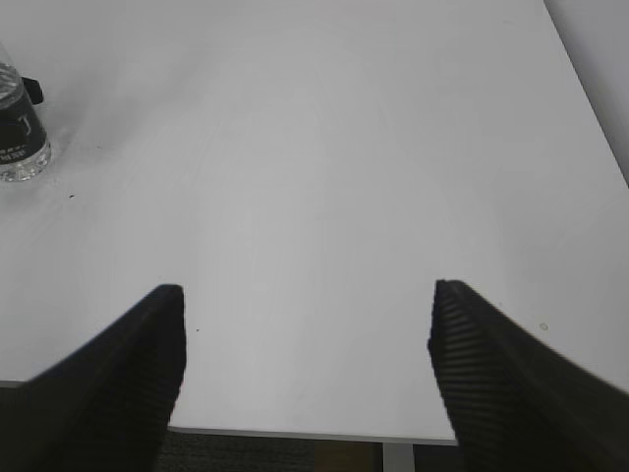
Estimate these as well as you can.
distance camera to the table seen at <323, 147>:
18.5 inches
the spot at pixel <472, 433> observed depth:
3.9 inches
the spot at pixel <343, 378> depth from viewpoint:
13.5 inches
the spot at pixel <200, 433> distance from lens:
12.8 inches
distance from camera to the spot at pixel <131, 409>:
3.5 inches
3D distance between the spot at pixel <131, 409> and the table seen at <323, 147>:
15.7 inches
lens-to-spot at pixel <379, 412> distance:
13.0 inches
farther target (the spot at pixel <72, 411>, the spot at pixel <423, 430>):
the spot at pixel <423, 430>
